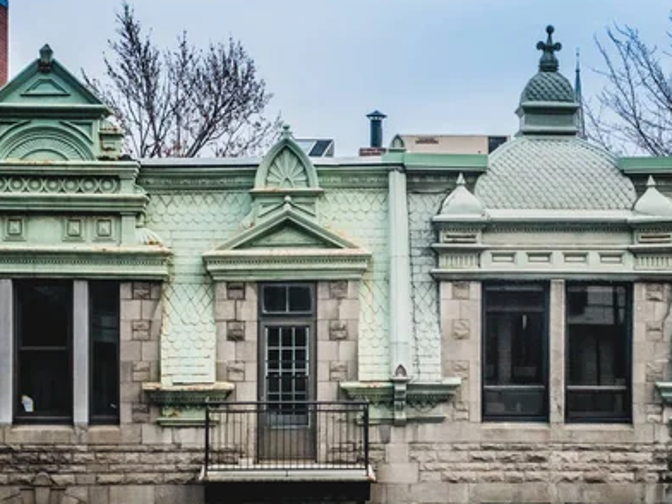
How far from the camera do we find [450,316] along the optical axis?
15142mm

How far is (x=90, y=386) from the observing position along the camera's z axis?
15355 mm

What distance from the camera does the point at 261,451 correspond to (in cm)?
1512

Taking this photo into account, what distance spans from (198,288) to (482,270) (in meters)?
4.07

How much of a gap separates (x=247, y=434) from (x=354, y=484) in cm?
180

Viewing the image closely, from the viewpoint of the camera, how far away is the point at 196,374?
15.1 meters

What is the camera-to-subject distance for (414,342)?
15117mm

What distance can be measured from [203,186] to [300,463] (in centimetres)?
422

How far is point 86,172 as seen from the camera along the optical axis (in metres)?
15.4

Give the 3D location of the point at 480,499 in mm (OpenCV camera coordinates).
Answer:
(2050, 3510, 14990)

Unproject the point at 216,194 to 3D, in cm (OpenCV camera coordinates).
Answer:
(-172, -83, 1562)

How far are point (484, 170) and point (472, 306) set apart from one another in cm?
199

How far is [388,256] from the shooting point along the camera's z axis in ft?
50.3

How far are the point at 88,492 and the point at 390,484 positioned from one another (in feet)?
13.9

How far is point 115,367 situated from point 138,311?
88 centimetres

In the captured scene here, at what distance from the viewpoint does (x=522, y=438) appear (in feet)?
49.3

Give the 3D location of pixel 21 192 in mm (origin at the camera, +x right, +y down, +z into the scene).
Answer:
(-4438, -835, 15384)

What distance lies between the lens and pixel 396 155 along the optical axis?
50.2ft
